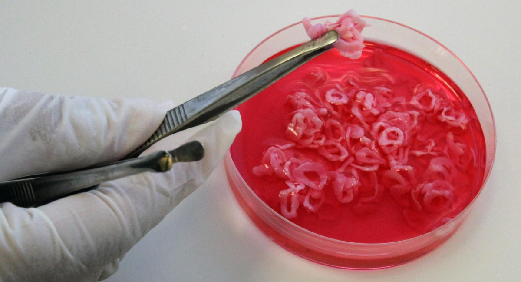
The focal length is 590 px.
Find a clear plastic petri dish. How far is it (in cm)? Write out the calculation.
Pixel: (348, 247)
Endpoints: (287, 250), (446, 49)
Apparent size = sqrt((446 - 287)^2 + (250 - 49)^2) = 256 px
Real size ≈ 8.6 cm
Distance = focal length * real size / apparent size = 590 * 8.6 / 256 = 19.8 cm
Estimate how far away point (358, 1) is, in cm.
25.6
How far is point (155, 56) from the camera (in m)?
0.237
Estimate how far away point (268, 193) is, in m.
0.205
